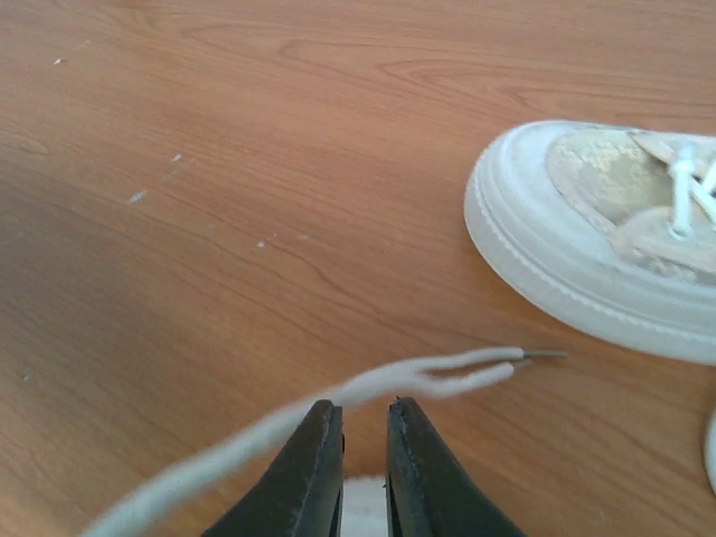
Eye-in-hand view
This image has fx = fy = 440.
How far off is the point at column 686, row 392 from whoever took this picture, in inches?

7.2 in

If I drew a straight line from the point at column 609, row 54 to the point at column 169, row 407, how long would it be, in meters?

0.362 m

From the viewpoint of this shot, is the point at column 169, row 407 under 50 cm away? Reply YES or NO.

YES

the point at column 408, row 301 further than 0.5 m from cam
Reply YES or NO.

NO

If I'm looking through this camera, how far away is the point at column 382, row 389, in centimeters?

19.8 cm

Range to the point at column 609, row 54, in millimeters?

311 mm

